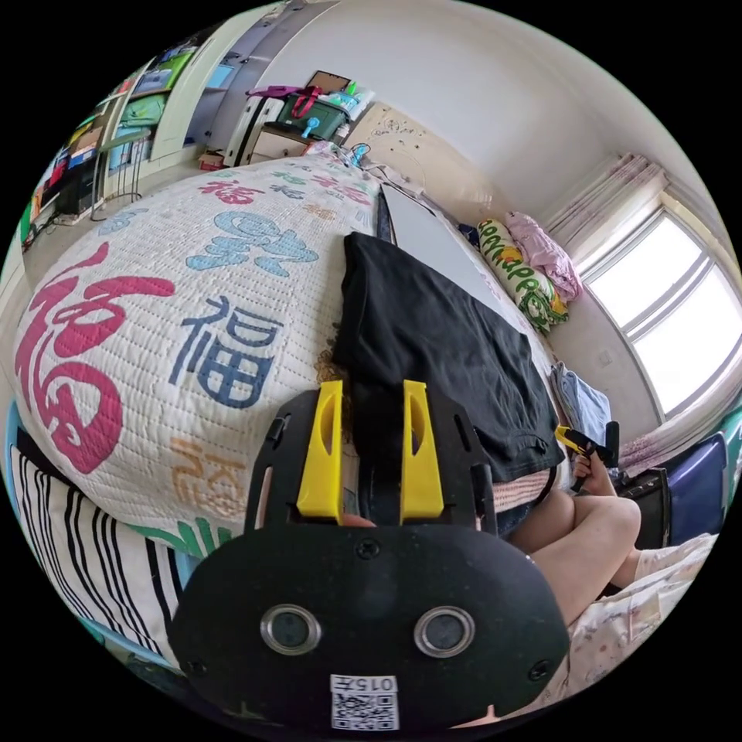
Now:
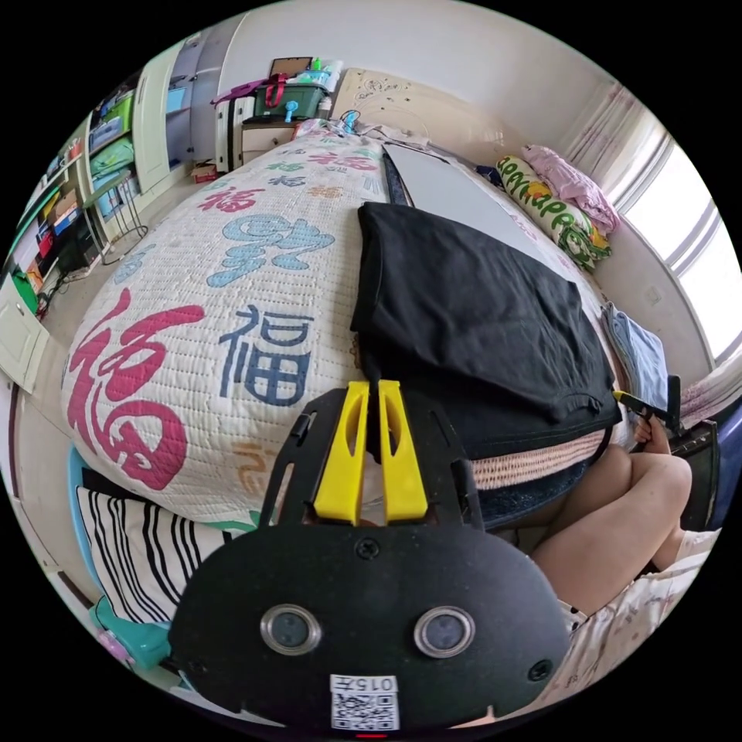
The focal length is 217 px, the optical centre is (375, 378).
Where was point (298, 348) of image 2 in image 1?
[262, 351]
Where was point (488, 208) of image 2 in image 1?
[462, 262]
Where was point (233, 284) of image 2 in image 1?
[211, 272]
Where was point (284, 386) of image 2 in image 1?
[239, 386]
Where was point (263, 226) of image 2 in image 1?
[254, 226]
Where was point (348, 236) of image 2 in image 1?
[331, 258]
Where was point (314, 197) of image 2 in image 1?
[309, 214]
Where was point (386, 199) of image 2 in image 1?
[373, 234]
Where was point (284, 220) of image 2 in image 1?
[275, 226]
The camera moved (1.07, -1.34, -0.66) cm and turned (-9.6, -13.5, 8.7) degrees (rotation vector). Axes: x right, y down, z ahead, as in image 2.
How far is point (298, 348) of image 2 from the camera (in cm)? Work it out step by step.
In image 1: (262, 351)
Lens distortion: too large to triangulate
Depth ≈ 18.6 cm
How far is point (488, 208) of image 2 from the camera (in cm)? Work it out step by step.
In image 1: (462, 262)
Lens distortion: too large to triangulate
Depth ≈ 54.7 cm
